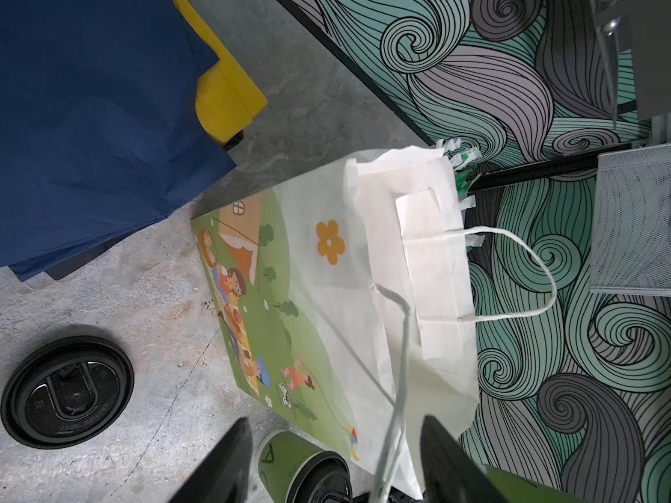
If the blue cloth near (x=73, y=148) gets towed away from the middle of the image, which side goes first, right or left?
left
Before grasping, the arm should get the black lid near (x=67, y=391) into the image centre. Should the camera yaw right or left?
left
